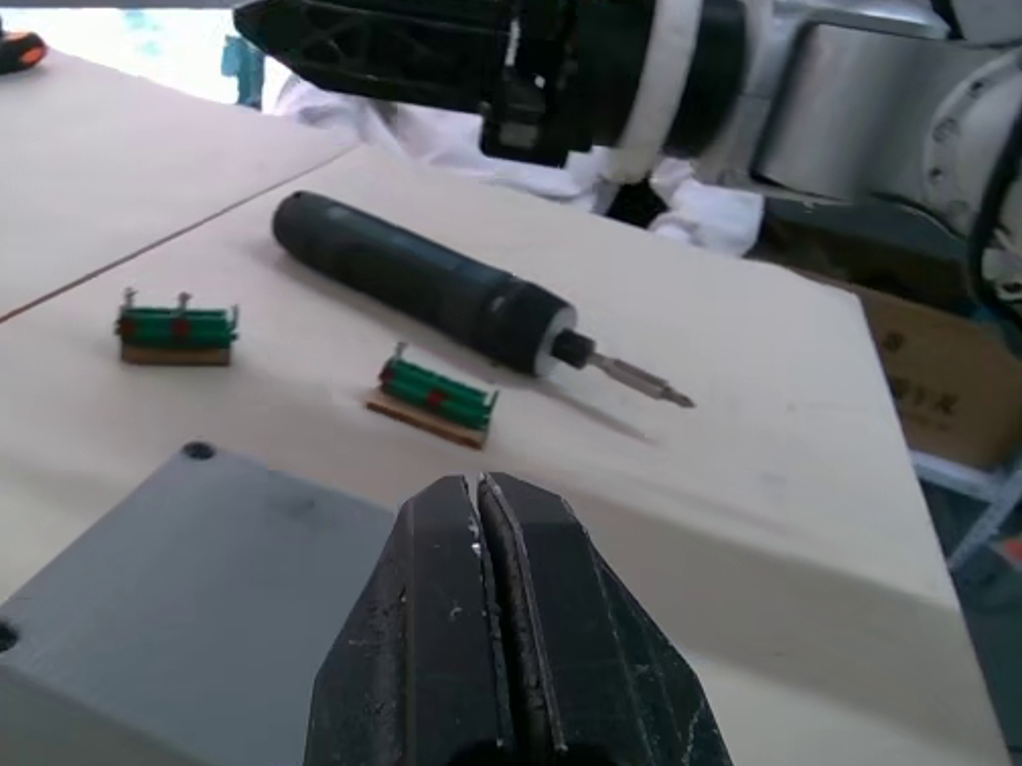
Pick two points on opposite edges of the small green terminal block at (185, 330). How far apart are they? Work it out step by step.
True size ~ 4.6 cm
Edge pixels: (116, 326), (235, 334)
Size in pixels = sqrt((235 - 116)**2 + (334 - 326)**2) = 119 px
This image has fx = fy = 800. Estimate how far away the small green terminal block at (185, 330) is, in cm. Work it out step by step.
Distance from the camera = focal length * true size / size in pixels = 800 * 4.6 / 119 = 30.9 cm
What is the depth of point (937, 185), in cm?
22.9
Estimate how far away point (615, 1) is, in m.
0.221
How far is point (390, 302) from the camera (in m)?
0.400
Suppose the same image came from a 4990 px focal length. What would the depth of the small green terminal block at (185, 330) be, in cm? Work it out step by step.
Distance from the camera = focal length * true size / size in pixels = 4990 * 4.6 / 119 = 192.9 cm
